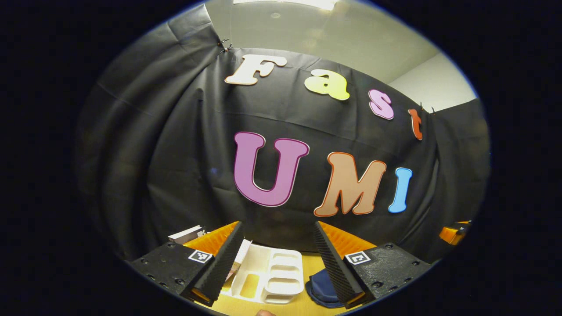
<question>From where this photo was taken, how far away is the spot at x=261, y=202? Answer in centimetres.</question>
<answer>53.7 centimetres</answer>
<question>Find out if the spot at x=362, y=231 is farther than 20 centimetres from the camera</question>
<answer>yes</answer>
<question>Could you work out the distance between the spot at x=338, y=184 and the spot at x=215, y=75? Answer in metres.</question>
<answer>0.837 metres</answer>
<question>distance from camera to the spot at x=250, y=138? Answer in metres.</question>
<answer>0.543 metres</answer>
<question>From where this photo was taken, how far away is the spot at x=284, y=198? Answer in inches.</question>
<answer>20.4 inches</answer>
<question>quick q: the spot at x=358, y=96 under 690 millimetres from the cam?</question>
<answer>yes</answer>
